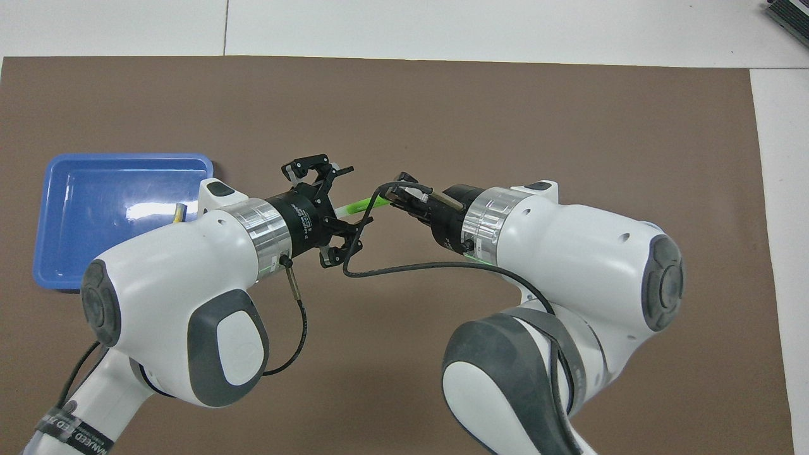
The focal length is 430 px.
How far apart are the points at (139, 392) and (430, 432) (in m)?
0.540
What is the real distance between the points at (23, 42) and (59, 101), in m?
0.156
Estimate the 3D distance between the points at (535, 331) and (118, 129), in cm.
93.7
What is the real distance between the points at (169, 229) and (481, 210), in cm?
28.8
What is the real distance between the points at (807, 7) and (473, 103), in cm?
72.3
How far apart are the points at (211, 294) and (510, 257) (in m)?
0.272
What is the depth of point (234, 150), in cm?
89.6
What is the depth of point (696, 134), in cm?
92.3
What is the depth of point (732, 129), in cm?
92.4
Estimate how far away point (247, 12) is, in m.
0.941
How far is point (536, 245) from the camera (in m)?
0.364
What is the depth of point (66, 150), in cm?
88.6
